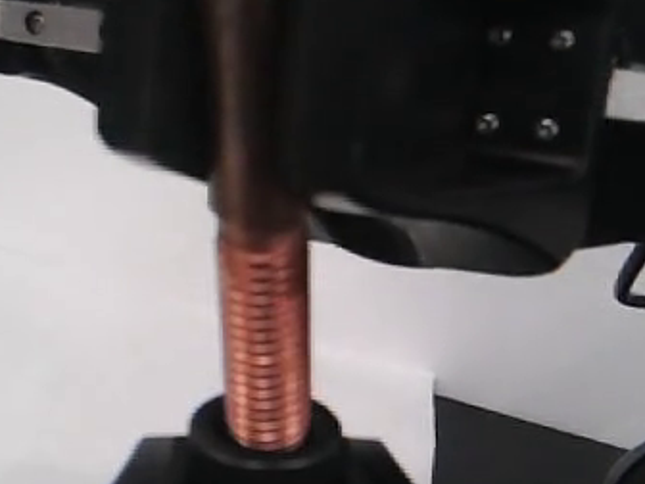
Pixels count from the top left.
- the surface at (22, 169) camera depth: 724 millimeters
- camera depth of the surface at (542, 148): 106 millimeters
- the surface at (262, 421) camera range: 102 millimeters
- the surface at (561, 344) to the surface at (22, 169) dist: 438 millimeters
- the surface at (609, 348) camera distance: 740 millimeters
